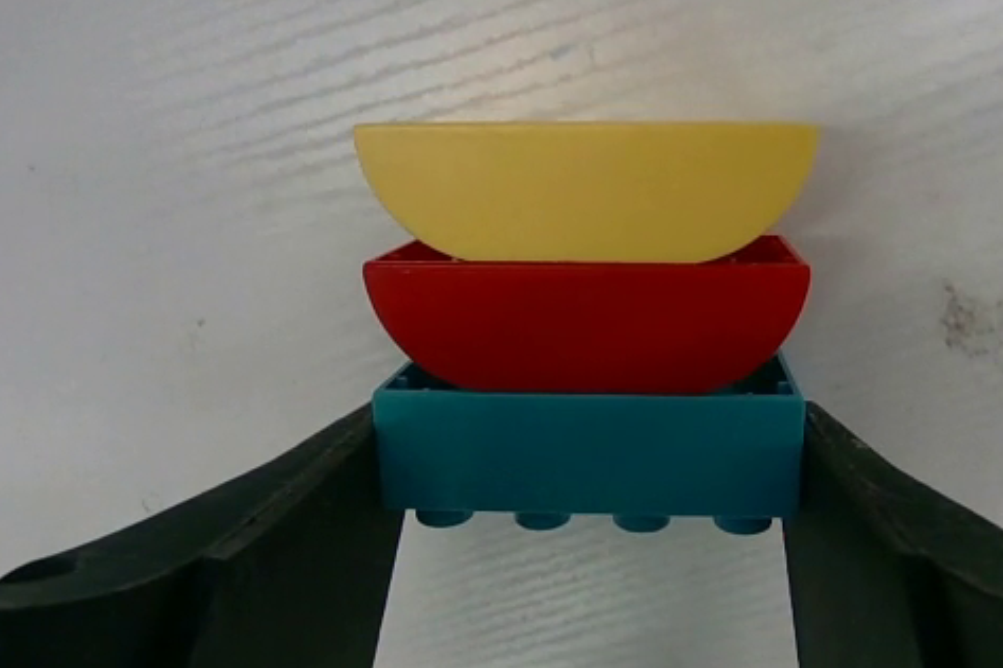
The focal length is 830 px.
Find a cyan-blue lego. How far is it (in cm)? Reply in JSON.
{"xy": [543, 459], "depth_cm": 12.0}
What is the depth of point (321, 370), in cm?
15.8
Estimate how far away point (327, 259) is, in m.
0.152
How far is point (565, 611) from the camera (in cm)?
16.6
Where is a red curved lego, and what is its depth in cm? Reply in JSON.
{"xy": [533, 327], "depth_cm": 11.5}
